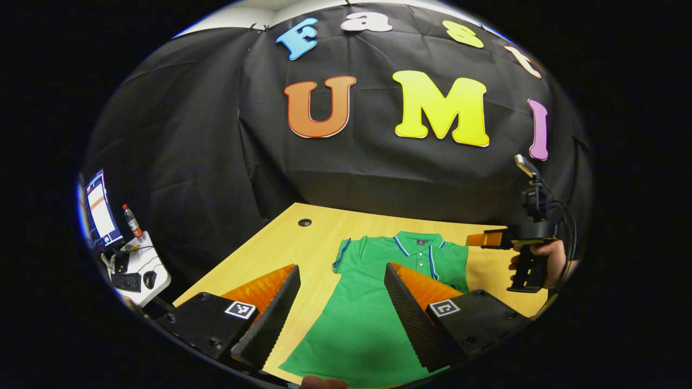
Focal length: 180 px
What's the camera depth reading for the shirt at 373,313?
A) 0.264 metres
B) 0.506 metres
A
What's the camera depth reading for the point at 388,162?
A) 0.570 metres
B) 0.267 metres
A
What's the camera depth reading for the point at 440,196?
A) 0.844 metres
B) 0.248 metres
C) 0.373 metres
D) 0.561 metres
D
